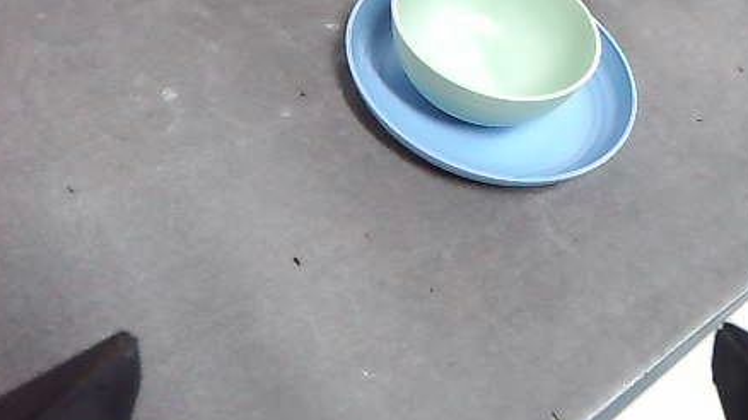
Input: Am I, at my fingertips, closer than 20 cm to the bowl at x=497, y=41? Yes or no?
Output: No
